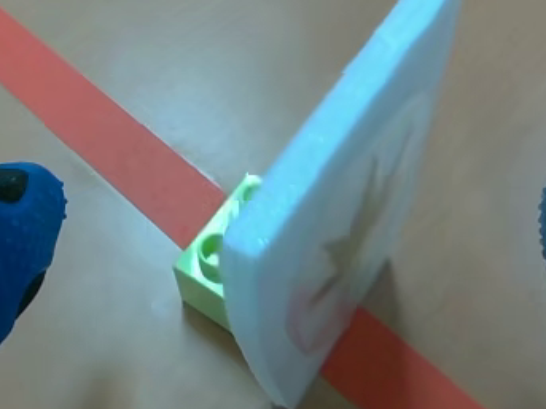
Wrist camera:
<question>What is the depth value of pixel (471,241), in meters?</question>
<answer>Around 0.162 meters</answer>
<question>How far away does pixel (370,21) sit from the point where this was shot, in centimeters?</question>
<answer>Around 19.5 centimeters</answer>
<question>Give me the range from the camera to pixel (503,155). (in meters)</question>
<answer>Around 0.175 meters</answer>
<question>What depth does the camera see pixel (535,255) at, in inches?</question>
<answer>Around 6.4 inches</answer>
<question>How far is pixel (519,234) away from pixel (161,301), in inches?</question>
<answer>Around 3.6 inches</answer>
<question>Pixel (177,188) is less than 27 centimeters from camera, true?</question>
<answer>Yes</answer>
